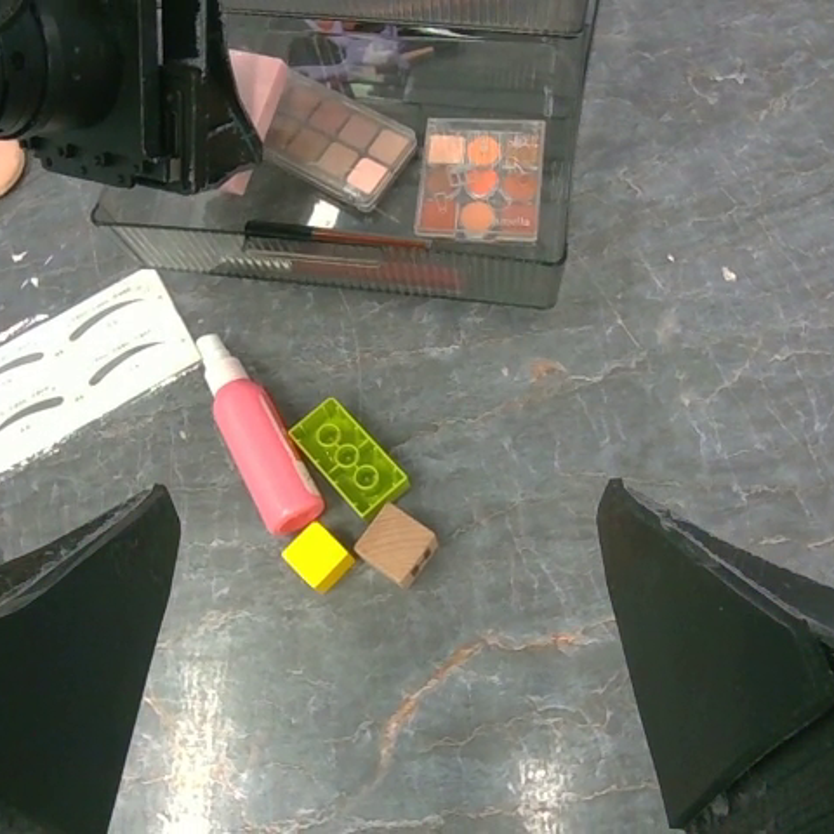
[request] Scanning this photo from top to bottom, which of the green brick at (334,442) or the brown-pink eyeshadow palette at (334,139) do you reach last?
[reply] the green brick
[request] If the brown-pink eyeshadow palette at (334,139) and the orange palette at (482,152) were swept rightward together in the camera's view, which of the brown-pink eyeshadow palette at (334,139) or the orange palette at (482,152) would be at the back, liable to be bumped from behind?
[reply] the brown-pink eyeshadow palette
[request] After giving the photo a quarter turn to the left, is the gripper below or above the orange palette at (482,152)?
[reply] below
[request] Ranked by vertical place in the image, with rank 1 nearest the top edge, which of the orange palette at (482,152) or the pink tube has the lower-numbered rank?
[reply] the orange palette
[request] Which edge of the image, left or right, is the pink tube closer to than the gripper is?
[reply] left
